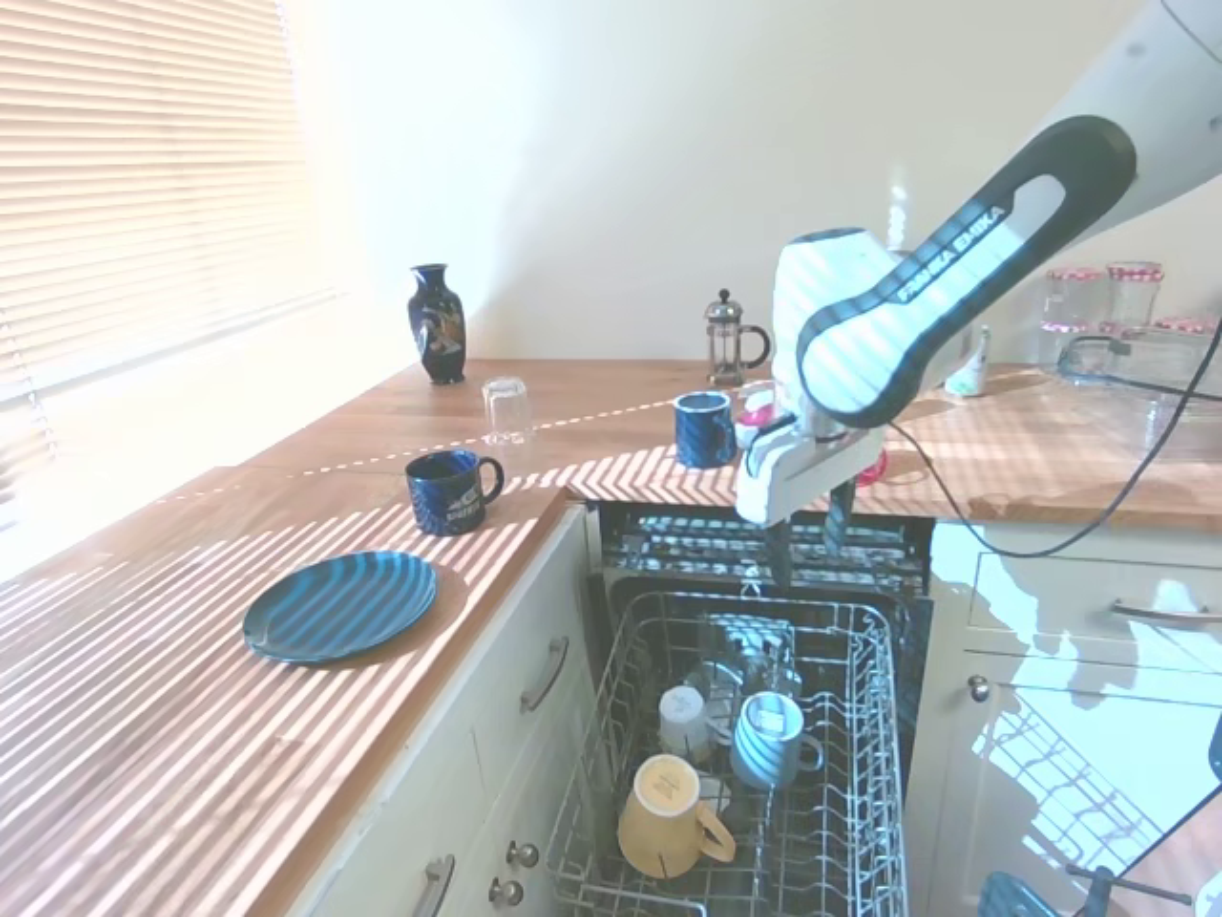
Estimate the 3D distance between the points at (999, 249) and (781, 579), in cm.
40.5
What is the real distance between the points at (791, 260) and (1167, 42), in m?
0.29
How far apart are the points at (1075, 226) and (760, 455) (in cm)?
30.8
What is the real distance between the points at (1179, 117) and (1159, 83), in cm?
2.2
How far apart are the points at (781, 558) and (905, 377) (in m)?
0.28
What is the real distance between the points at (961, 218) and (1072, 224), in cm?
6.3
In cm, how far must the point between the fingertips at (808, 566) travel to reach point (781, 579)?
4.9
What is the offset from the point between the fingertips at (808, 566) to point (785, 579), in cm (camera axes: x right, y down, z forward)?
-3.3, 0.8, -3.7
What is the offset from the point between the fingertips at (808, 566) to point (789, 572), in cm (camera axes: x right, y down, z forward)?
-3.1, 0.0, -4.3
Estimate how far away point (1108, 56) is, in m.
0.46
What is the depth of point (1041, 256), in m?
0.47
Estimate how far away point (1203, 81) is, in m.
0.42
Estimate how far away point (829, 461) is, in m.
0.75
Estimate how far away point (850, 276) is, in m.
0.64
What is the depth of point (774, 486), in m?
0.70
